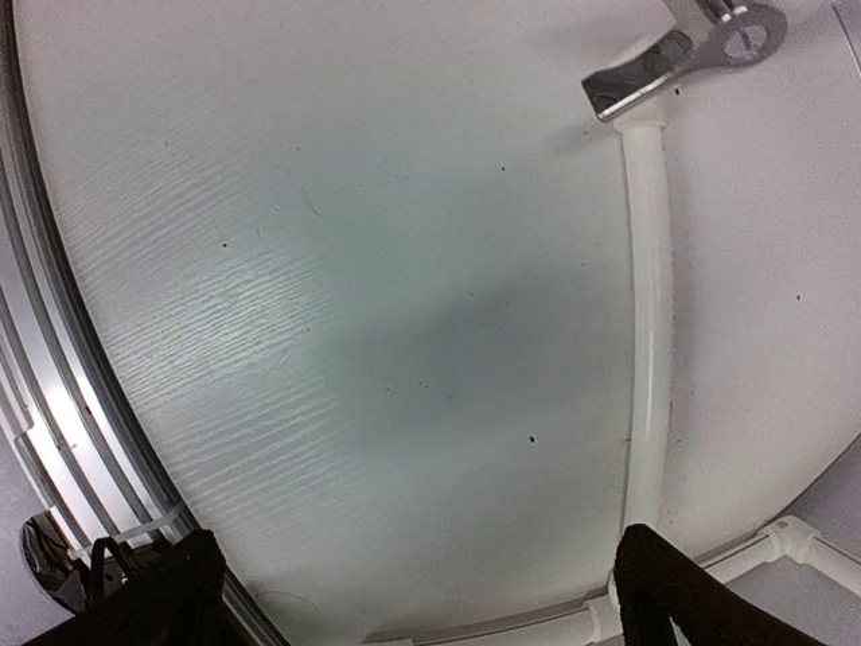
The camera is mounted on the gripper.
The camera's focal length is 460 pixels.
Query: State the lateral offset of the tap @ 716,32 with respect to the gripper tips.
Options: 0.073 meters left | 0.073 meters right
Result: 0.073 meters right
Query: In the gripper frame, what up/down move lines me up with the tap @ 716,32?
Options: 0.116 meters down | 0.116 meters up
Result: 0.116 meters up
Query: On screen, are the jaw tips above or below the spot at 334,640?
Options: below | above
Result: above
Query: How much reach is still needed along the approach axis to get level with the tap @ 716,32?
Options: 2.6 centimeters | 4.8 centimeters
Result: 4.8 centimeters
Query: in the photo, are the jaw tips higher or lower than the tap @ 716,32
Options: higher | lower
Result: lower
